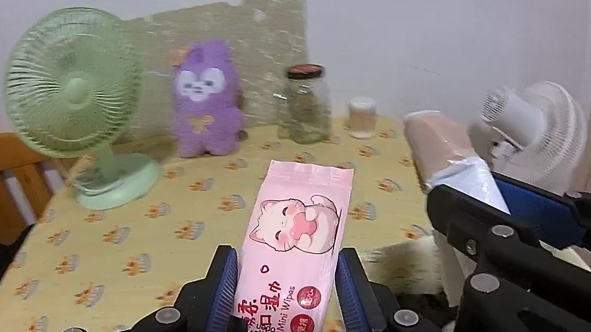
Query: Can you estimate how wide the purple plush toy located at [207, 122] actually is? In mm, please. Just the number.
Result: 118
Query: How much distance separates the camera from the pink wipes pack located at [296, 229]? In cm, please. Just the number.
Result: 13
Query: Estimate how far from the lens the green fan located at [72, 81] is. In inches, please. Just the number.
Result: 14
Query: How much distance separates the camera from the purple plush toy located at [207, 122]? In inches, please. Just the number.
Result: 23
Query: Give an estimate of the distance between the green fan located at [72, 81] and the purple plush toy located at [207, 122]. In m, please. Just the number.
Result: 0.27
